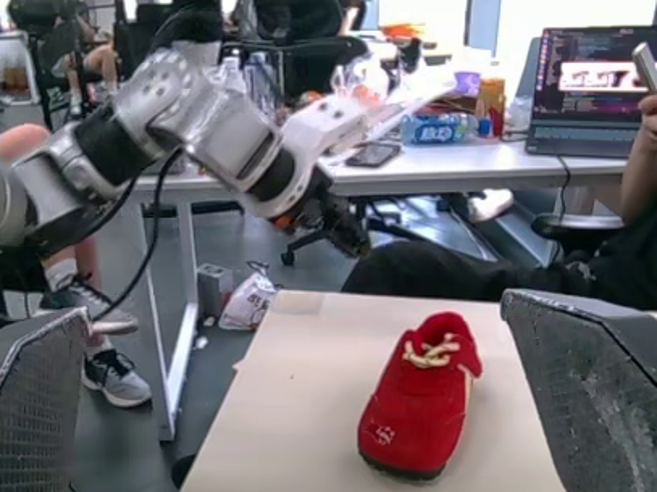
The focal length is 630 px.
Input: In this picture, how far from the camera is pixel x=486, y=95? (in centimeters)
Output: about 152.2 centimeters
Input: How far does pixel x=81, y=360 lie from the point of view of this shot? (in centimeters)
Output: about 9.4 centimeters
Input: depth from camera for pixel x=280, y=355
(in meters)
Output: about 0.612 meters
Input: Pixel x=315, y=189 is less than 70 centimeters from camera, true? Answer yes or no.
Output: yes
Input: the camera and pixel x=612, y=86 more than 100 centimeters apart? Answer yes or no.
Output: yes
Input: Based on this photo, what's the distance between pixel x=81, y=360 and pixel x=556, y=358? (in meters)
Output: about 0.071 meters
